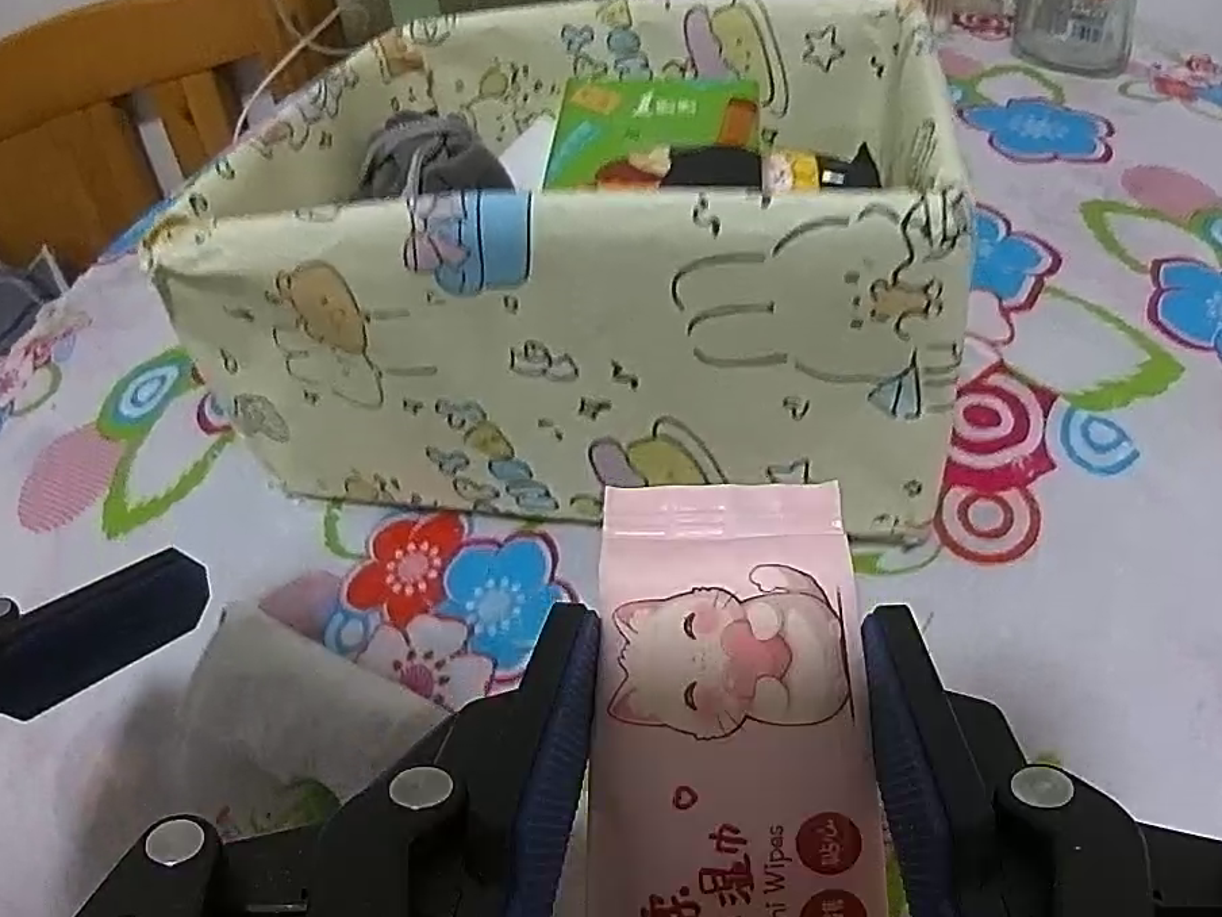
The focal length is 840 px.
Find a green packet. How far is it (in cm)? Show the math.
Position in the image: (618, 130)
Opposite edges: (556, 132), (758, 129)
Size in pixels = √((758 - 556)² + (132 - 129)²) = 202 px
True size ≈ 5.0 cm
Depth = focal length × true size / size in pixels = 840 × 5.0 / 202 = 20.8 cm
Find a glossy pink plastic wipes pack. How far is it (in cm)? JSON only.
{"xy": [731, 802], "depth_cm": 10.4}
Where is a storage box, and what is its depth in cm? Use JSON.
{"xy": [521, 356], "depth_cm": 17.6}
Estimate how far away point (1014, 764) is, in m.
0.084
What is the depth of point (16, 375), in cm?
31.1
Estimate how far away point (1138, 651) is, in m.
0.179
